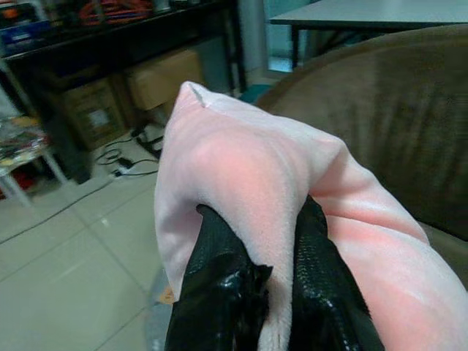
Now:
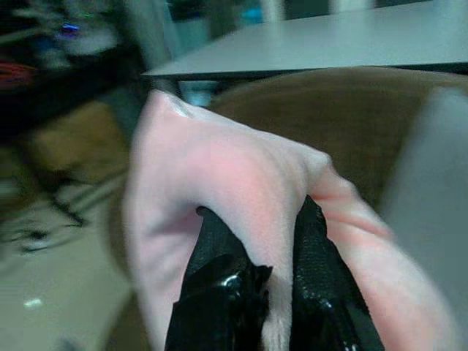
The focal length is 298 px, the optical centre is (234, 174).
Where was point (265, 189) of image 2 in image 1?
moved
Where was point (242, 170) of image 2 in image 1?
moved
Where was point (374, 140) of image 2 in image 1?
out of view
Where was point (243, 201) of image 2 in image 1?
moved
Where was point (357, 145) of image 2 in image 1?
out of view
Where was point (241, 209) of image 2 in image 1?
moved
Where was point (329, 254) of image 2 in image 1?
on the gripper
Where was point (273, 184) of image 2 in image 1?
moved
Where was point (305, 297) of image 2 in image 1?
on the gripper
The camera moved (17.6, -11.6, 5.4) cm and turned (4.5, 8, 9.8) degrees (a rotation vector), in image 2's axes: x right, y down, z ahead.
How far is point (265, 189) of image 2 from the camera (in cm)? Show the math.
Match in image 1: it moved, so can't triangulate
Depth ≈ 6.4 cm
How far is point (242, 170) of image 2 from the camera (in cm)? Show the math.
Match in image 1: it moved, so can't triangulate
Depth ≈ 6.6 cm
